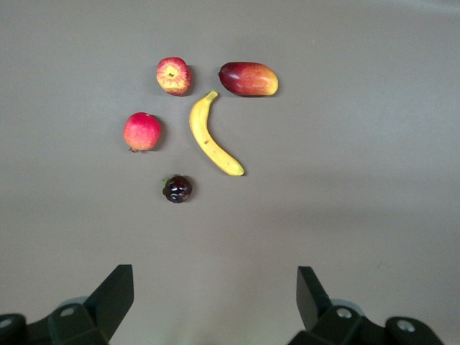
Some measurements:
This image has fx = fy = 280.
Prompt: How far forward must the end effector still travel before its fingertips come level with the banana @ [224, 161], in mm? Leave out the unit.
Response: 438

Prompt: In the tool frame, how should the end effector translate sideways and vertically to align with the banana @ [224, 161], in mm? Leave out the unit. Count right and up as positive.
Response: (-7, 54)

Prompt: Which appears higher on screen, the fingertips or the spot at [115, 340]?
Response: the fingertips

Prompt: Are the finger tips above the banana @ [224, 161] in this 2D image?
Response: no

